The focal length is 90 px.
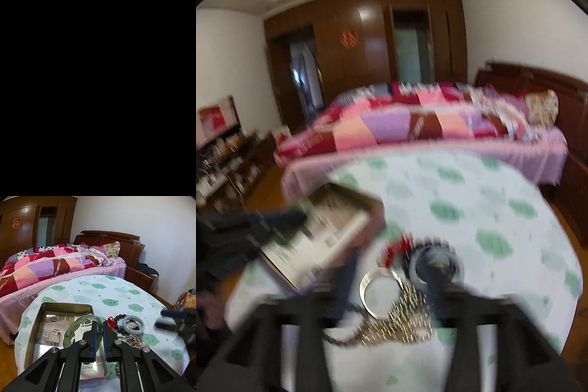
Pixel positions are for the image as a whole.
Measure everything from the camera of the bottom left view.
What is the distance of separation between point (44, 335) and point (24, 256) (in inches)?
62.21

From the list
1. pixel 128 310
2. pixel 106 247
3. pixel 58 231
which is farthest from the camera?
pixel 58 231

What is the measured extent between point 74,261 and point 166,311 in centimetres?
102.5

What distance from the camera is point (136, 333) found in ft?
0.738

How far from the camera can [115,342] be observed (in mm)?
74

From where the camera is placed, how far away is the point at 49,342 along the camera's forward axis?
17.8 cm

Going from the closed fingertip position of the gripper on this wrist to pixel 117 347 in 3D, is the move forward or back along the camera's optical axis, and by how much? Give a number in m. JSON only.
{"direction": "back", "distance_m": 0.058}

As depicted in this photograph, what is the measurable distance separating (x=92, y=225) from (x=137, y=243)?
1.518 metres

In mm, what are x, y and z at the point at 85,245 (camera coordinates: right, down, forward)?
(-303, -1141, 1963)

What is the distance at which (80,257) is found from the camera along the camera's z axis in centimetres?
110.9

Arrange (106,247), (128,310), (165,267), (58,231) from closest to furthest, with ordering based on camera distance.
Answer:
1. (128,310)
2. (165,267)
3. (106,247)
4. (58,231)

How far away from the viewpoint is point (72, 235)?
2.832 meters

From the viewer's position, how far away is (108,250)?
1.603 metres

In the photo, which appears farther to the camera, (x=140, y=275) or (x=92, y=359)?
(x=140, y=275)

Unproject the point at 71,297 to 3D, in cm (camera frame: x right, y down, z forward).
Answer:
(-10.3, 1.1, 35.5)

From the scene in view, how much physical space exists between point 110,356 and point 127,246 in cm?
182.9

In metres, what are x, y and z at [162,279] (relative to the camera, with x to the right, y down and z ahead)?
(1.221, -0.288, 1.434)

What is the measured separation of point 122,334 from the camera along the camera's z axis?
24.6cm

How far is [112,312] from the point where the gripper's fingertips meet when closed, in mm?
197

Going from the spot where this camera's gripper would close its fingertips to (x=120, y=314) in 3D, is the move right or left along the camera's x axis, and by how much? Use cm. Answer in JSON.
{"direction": "right", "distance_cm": 7.5}

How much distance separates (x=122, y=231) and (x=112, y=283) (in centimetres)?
182.3

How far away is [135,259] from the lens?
4.923 feet

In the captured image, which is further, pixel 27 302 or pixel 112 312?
pixel 27 302

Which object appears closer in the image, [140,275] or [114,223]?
[140,275]

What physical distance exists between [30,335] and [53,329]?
0.266ft

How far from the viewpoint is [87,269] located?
1064 mm

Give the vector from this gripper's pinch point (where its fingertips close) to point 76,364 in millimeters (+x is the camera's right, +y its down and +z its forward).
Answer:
(-16, 5, -78)
